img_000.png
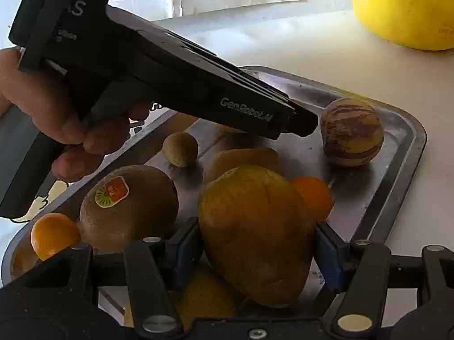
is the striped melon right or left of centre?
Right
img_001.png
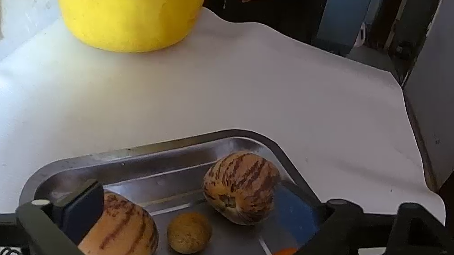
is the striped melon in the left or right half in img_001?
Left
